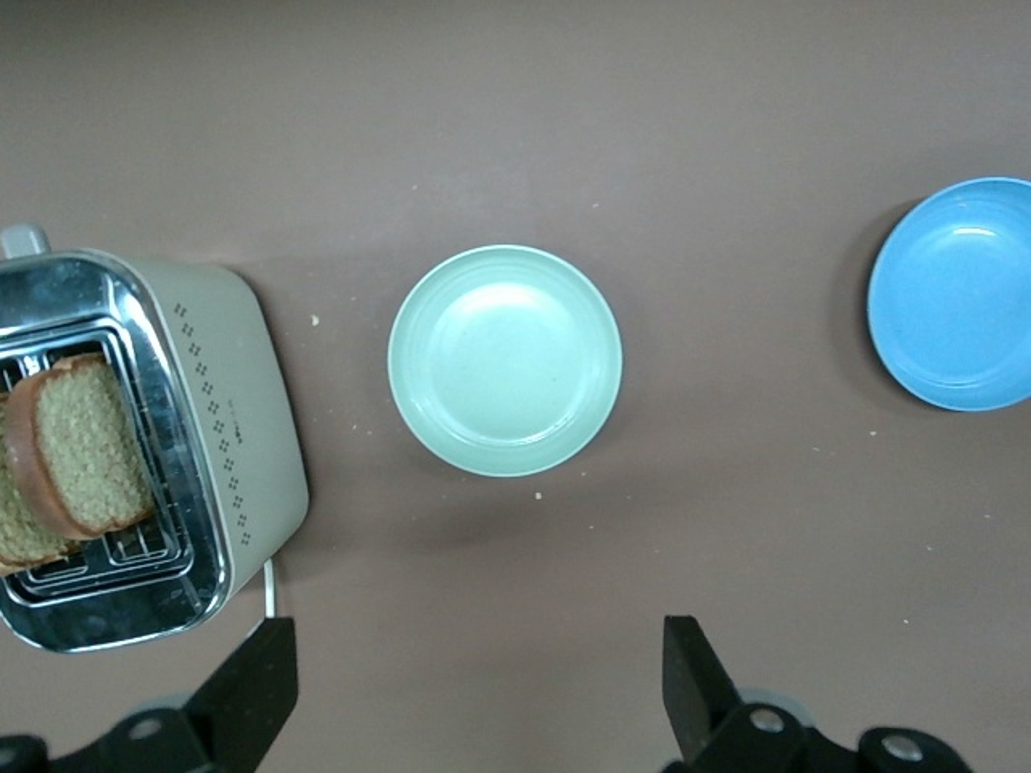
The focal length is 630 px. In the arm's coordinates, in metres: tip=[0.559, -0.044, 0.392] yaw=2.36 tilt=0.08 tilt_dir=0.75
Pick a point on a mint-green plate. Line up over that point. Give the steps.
Mint-green plate: pixel (505, 361)
Where the gripper would land: (510, 387)
Offset right in the picture ≈ -0.004 m
Offset up in the picture ≈ 0.023 m
Picture right, in the arm's axes = (cos(yaw), sin(yaw)) = (cos(2.36), sin(2.36)) = (-0.710, 0.704)
Picture up, in the arm's axes = (-sin(yaw), cos(yaw)) = (-0.704, -0.710)
Move = offset right × picture right + offset up × picture up = -0.004 × (-0.710, 0.704) + 0.023 × (-0.704, -0.710) = (-0.013, -0.019) m
New position = tip + move = (0.559, -0.044) + (-0.013, -0.019) = (0.546, -0.063) m
Length of the move = √((-0.013)² + (-0.019)²) = 0.023 m
Lined up already (within 0.02 m)? 0.023 ≥ 0.02, so no
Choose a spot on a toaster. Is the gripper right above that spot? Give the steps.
Toaster: pixel (242, 435)
Where the gripper would land: (510, 387)
Offset right in the picture ≈ -0.190 m
Offset up in the picture ≈ -0.013 m
Picture right, in the arm's axes = (cos(yaw), sin(yaw)) = (cos(2.36), sin(2.36)) = (-0.710, 0.704)
Picture up, in the arm's axes = (-sin(yaw), cos(yaw)) = (-0.704, -0.710)
Move = offset right × picture right + offset up × picture up = -0.190 × (-0.710, 0.704) + (-0.013) × (-0.704, -0.710) = (0.144, -0.125) m
New position = tip + move = (0.559, -0.044) + (0.144, -0.125) = (0.703, -0.169) m
Length of the move = √(0.144² + (-0.125)²) = 0.191 m
Lined up (within 0.02 m)? 0.191 ≥ 0.02, so no
